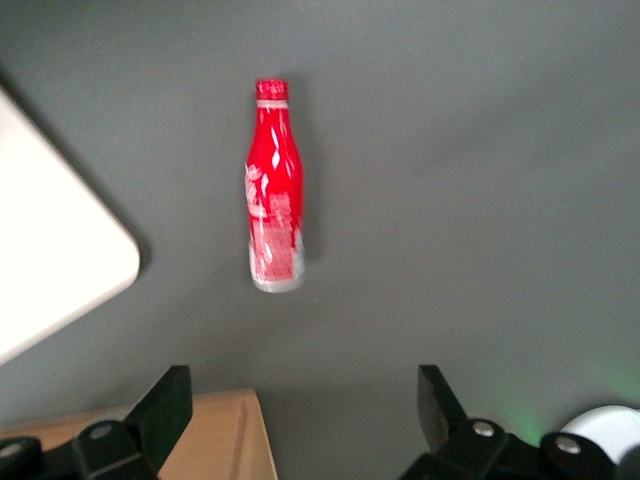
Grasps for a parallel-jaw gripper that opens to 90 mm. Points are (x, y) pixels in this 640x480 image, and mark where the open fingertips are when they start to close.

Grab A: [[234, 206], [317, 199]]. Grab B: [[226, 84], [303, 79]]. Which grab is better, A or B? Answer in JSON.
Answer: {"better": "A", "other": "off_balance"}

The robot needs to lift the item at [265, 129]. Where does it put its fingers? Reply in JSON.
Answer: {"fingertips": [[236, 187], [314, 187]]}

